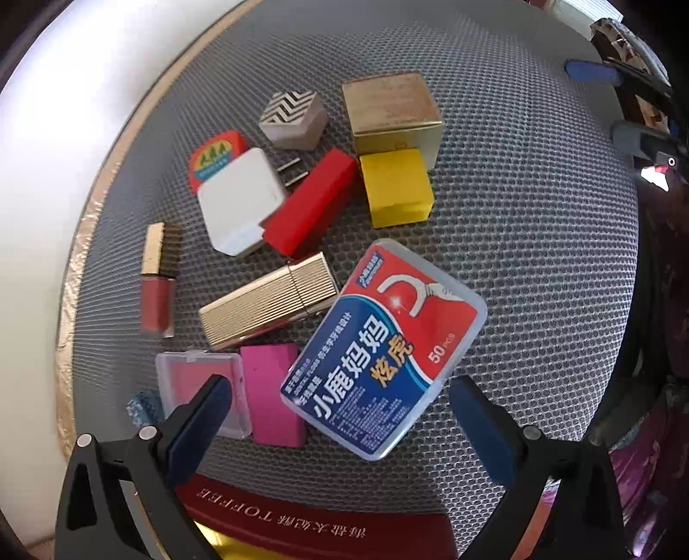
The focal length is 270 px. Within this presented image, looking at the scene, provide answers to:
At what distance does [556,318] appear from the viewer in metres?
0.138

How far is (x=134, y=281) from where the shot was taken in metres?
0.203

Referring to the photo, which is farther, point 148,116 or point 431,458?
point 148,116

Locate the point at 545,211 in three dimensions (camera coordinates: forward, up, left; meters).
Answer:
(0.144, 0.063, -0.150)

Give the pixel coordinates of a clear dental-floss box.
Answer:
(383, 349)

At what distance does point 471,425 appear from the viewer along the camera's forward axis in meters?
0.083

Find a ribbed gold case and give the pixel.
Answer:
[269,301]

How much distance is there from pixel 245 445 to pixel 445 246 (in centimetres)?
20.1

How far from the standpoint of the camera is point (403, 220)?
14.9 centimetres

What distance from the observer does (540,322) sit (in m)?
0.140

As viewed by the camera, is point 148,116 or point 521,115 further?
point 148,116

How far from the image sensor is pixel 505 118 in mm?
149

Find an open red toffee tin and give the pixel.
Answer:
(275, 517)

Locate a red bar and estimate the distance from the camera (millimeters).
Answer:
[311, 200], 138 millimeters

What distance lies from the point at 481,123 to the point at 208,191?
0.208m

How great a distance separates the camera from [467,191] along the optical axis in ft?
0.502

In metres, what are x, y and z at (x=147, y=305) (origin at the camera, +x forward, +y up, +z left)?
(0.170, -0.006, 0.154)

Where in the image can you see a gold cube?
[392, 114]

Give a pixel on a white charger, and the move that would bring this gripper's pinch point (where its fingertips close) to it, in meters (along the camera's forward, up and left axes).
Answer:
[239, 200], offset (0.014, 0.093, 0.061)

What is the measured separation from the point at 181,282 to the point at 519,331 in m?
0.254

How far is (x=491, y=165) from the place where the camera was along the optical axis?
0.496ft

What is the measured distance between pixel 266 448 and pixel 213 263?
0.144 metres
